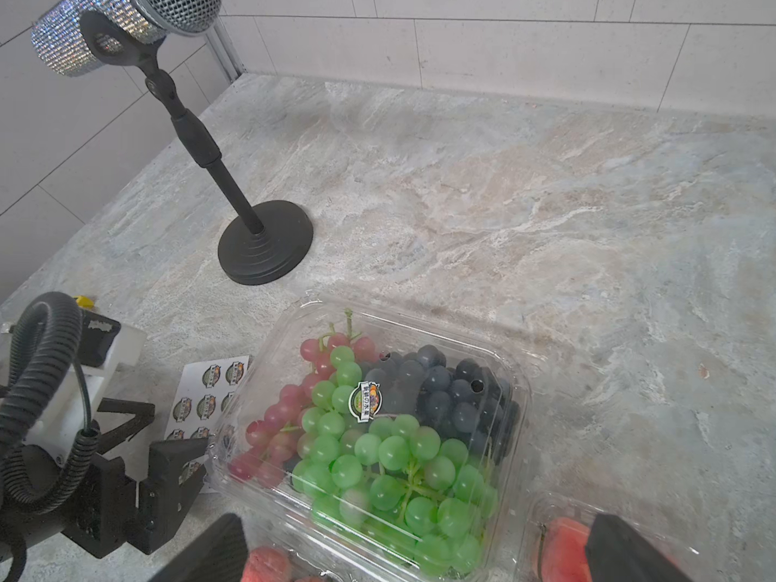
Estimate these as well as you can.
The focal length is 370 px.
Does the end effector need a leftward or rightward shift to align with the black stand at x=265, y=241? left
